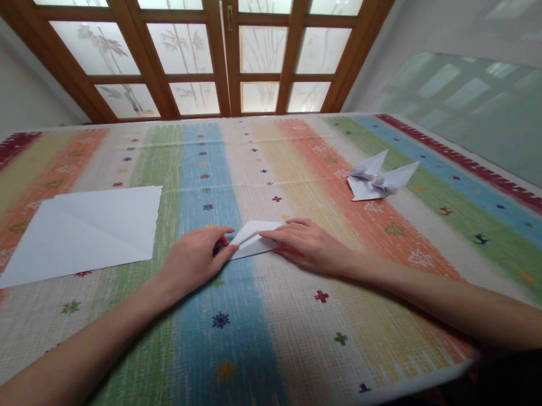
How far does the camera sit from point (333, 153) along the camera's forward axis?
21.70 inches

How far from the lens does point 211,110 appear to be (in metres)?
1.835

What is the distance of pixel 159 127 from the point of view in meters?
0.577

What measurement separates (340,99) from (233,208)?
7.389ft

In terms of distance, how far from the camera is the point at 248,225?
1.139 ft

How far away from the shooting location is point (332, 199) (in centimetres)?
41.7

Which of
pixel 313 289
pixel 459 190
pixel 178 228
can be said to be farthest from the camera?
pixel 459 190

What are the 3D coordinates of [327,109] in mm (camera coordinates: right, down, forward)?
(600, -1349, 2030)

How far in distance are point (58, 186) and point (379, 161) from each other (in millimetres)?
732

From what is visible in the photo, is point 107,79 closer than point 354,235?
No

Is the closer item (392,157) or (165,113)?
(392,157)

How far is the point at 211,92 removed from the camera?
1670 mm

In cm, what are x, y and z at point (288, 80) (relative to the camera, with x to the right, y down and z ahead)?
(16.0, -152.2, 170.7)

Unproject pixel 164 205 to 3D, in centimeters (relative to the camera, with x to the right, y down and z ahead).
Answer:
(-22.1, 0.8, 35.8)

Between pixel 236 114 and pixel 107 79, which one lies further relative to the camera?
pixel 236 114

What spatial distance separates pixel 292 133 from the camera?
617mm

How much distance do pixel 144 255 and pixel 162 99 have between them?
6.844ft

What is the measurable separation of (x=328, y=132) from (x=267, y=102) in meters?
1.681

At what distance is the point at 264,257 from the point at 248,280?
5.1 centimetres

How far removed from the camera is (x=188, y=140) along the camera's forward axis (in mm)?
533

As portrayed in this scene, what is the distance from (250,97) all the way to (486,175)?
6.458 feet

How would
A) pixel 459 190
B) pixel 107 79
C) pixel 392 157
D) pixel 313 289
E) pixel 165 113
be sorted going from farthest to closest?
pixel 165 113, pixel 107 79, pixel 392 157, pixel 459 190, pixel 313 289

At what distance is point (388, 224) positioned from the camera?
0.387 metres
